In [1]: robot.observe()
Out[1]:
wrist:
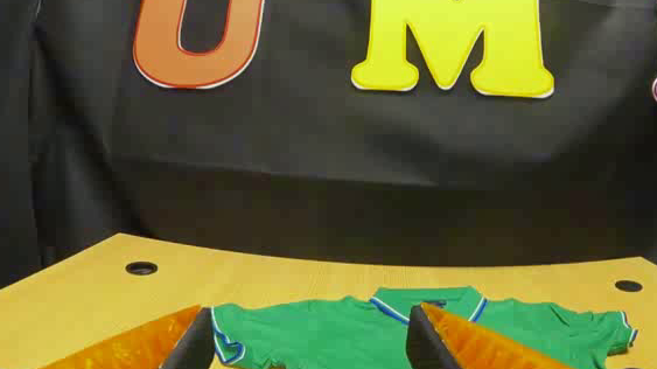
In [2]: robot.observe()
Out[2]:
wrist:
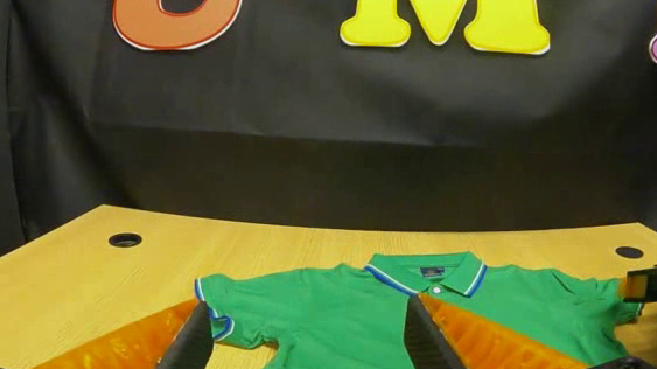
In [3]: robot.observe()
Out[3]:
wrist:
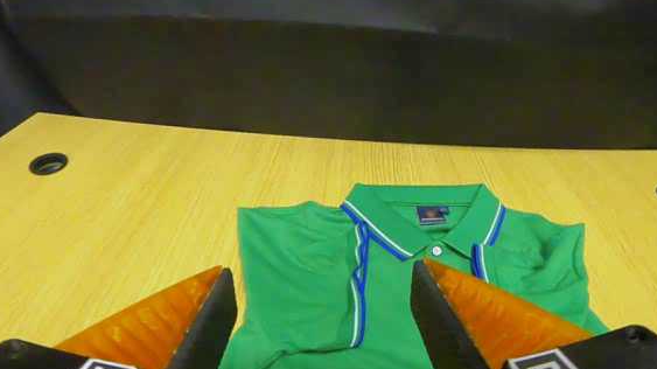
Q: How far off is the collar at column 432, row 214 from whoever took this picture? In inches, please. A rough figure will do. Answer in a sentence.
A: The distance between the lens and the collar at column 432, row 214 is 15 in.
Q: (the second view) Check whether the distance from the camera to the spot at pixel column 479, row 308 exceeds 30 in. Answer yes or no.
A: No
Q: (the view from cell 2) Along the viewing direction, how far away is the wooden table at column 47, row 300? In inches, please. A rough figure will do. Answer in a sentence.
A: The wooden table at column 47, row 300 lies at roughly 13 in from the camera.
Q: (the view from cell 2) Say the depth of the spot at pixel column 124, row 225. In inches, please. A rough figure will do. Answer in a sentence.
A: By my estimate, the spot at pixel column 124, row 225 is 22 in from the camera.
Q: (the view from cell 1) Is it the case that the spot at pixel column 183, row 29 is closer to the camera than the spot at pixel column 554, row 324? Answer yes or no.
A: No
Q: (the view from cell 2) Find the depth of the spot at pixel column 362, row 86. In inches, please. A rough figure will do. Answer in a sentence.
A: By my estimate, the spot at pixel column 362, row 86 is 21 in from the camera.
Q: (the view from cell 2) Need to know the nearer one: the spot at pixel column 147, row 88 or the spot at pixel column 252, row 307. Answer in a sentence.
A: Weighing the spot at pixel column 147, row 88 against the spot at pixel column 252, row 307 for camera distance, the nearer is the spot at pixel column 252, row 307.
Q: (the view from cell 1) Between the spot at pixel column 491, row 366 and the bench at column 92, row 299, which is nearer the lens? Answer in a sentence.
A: Weighing the bench at column 92, row 299 against the spot at pixel column 491, row 366 for camera distance, the nearer is the spot at pixel column 491, row 366.
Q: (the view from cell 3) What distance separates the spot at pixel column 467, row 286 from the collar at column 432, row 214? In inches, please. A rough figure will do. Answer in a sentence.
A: The real-world distance between the spot at pixel column 467, row 286 and the collar at column 432, row 214 is approximately 11 in.
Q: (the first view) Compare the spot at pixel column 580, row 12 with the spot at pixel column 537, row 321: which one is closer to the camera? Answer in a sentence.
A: The spot at pixel column 580, row 12 and the spot at pixel column 537, row 321 differ in depth, and the closer of them is the spot at pixel column 537, row 321.
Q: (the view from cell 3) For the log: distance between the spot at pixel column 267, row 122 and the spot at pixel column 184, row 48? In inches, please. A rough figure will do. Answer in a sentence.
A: The Euclidean distance from the spot at pixel column 267, row 122 to the spot at pixel column 184, row 48 measures 6 in.
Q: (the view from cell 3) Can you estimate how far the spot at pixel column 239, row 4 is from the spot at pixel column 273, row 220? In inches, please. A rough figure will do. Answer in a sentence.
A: The straight-line distance between the spot at pixel column 273, row 220 and the spot at pixel column 239, row 4 is 11 in.
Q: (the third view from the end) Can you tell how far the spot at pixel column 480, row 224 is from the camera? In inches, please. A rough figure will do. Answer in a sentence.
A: Seen from the camera, the spot at pixel column 480, row 224 lies at a depth of 23 in.
